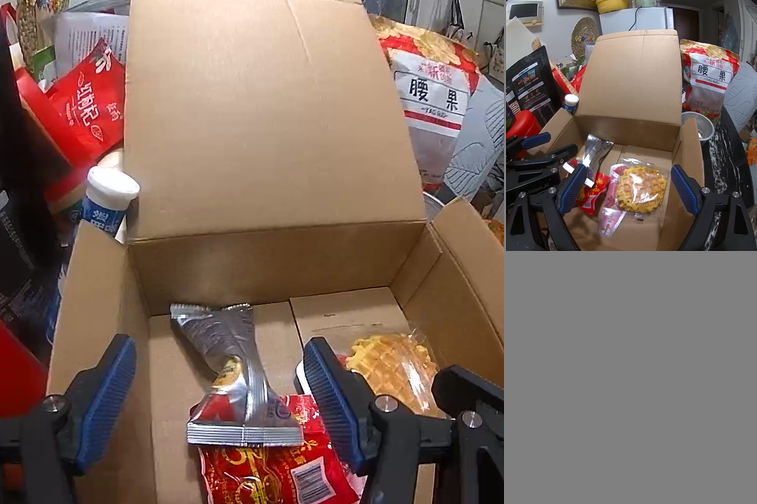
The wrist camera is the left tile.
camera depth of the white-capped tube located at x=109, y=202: 16.6 cm
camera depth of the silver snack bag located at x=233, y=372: 17.0 cm
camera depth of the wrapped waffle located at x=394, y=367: 19.9 cm
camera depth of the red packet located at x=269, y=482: 14.7 cm
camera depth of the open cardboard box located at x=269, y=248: 21.9 cm
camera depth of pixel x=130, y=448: 12.8 cm
